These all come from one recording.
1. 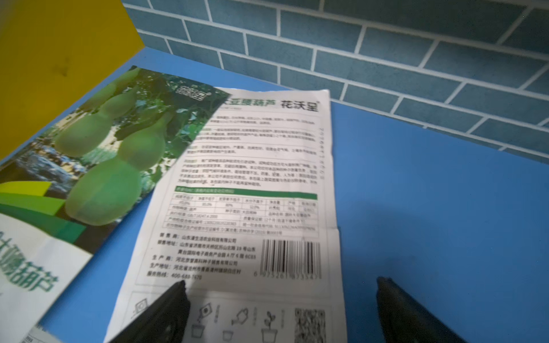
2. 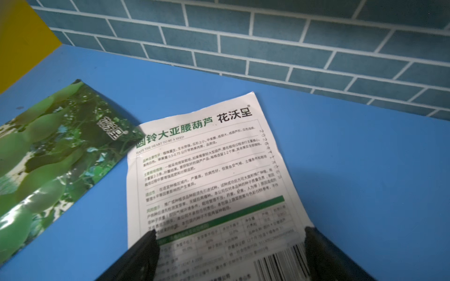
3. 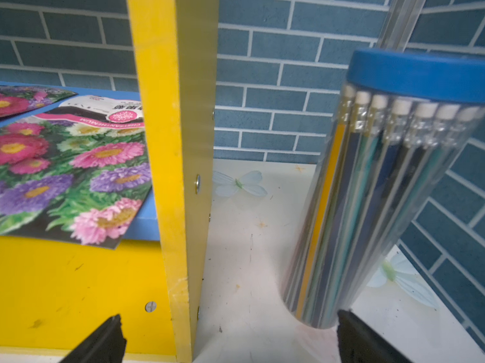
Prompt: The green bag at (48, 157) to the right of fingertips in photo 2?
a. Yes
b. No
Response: b. No

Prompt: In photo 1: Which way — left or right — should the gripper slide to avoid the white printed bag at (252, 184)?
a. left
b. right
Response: b. right

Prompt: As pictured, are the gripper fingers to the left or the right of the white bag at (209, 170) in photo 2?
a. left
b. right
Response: b. right

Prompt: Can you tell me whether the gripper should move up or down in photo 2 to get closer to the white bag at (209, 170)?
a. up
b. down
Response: a. up

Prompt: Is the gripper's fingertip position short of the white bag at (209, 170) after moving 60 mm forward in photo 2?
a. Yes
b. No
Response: b. No

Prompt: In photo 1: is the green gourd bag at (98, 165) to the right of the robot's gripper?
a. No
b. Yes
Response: a. No

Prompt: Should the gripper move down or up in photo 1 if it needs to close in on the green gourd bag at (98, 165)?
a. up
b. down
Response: a. up

